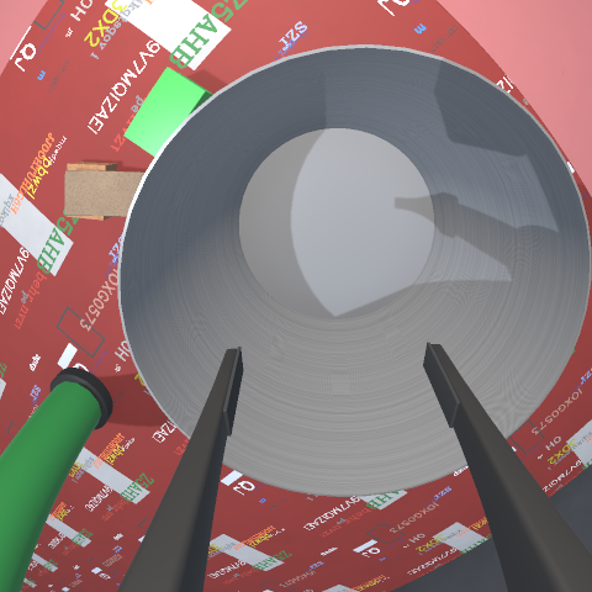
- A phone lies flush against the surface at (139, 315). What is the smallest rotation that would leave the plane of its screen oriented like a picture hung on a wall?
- 0 degrees
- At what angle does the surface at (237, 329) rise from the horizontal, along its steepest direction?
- 82 degrees
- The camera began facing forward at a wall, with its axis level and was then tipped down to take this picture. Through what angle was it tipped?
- 68 degrees
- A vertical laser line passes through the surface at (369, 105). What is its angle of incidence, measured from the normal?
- 81 degrees
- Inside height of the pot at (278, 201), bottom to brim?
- 8.0 inches
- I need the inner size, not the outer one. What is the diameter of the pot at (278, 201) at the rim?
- 9.3 inches
